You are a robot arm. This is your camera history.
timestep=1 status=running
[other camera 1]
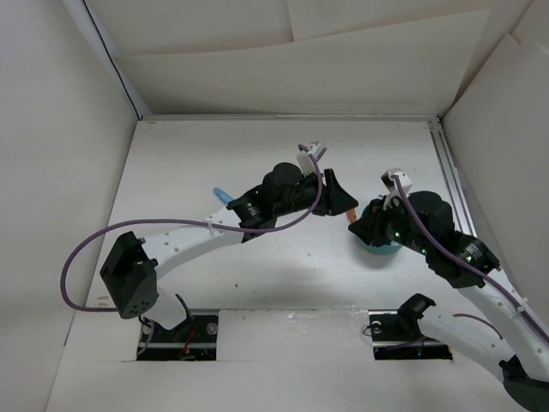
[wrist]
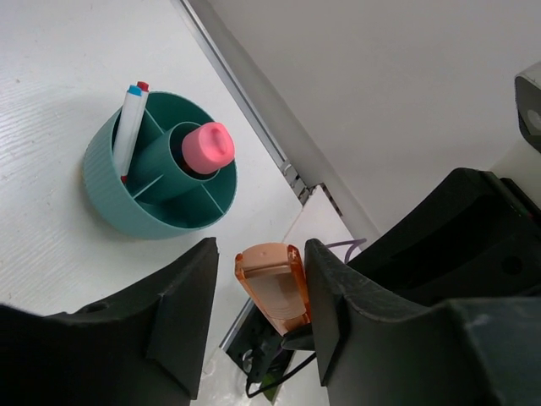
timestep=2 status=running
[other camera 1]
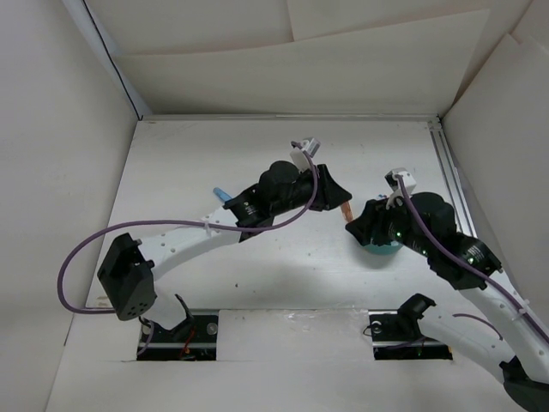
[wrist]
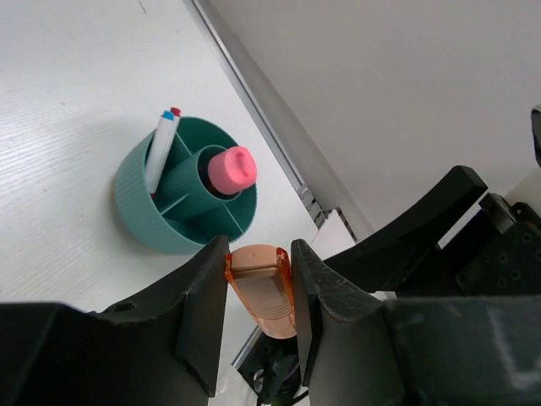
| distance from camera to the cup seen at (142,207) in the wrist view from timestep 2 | 32 cm |
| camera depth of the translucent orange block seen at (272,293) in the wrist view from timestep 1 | 14 cm |
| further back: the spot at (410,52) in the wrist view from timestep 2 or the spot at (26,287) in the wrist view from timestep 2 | the spot at (410,52) in the wrist view from timestep 2 |
